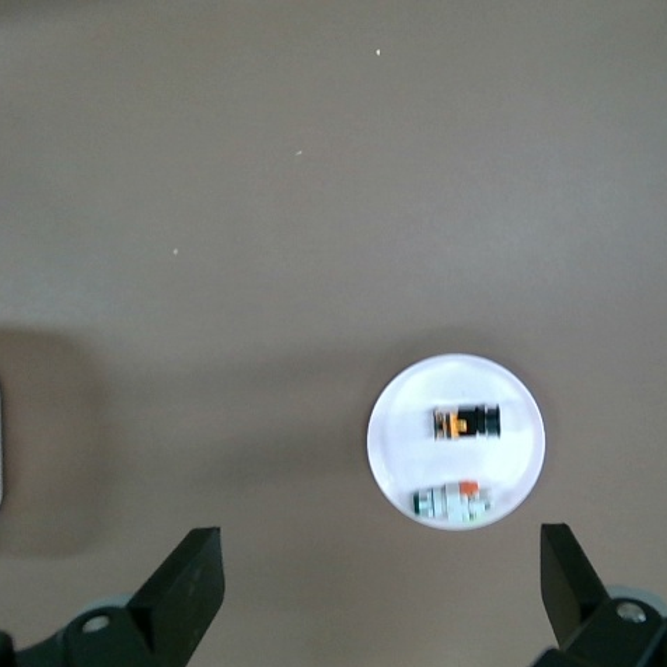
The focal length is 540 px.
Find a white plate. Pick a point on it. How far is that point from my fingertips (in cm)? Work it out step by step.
Where the fingertips would meet: at (380, 536), depth ≈ 16.4 cm
White plate: at (393, 422), depth ≈ 57.5 cm
Ahead = object depth − fingertip depth = 57.5 − 16.4 = 41.1 cm
Right of the fingertips ≈ -1.4 cm
Down from the fingertips ≈ 2.9 cm
Straight-line distance = √(ahead² + right² + down²) = √(41.1² + (-1.4)² + 2.9²) = 41.2 cm
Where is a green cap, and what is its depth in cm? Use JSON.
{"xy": [456, 502], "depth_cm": 55.9}
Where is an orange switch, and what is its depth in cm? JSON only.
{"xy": [468, 422], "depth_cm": 54.5}
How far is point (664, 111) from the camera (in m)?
0.54
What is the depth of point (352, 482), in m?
0.59
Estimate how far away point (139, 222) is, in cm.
56.8
